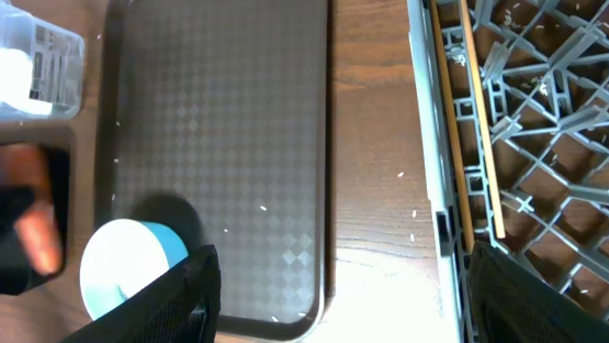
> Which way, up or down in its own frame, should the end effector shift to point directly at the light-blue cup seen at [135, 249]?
It's down.
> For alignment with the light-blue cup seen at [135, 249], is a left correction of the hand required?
Yes.
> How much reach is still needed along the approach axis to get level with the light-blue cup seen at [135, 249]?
It's 0.252 metres.
